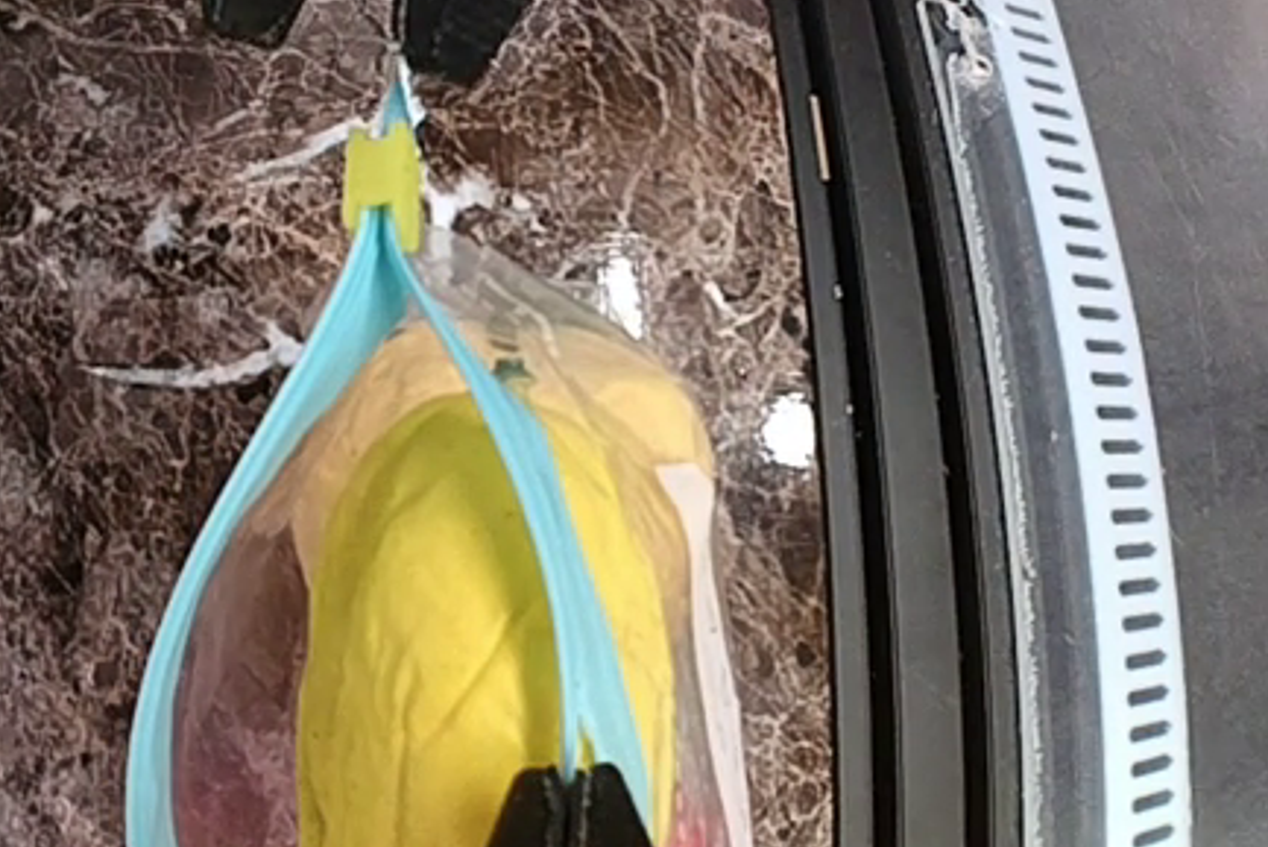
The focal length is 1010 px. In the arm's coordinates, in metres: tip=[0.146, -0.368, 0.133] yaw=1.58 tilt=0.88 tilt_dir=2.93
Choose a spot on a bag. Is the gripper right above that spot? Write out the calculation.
Bag: pixel (443, 590)
Going straight down, the gripper lands at: (427, 757)
Offset right in the image ≈ -0.013 m
Offset up in the image ≈ 0.023 m
Image right, in the arm's axes = (cos(yaw), sin(yaw)) = (cos(1.58), sin(1.58)) = (-0.009, 1.000)
Image up, in the arm's axes = (-sin(yaw), cos(yaw)) = (-1.000, -0.009)
Move = offset right × image right + offset up × image up = -0.013 × (-0.009, 1.000) + 0.023 × (-1.000, -0.009) = (-0.023, -0.013) m
Goal = tip + move = (0.146, -0.368) + (-0.023, -0.013) = (0.123, -0.381) m
Length of the move = √((-0.023)² + (-0.013)²) = 0.026 m
Lined up (within 0.02 m)? 0.026 ≥ 0.02, so no
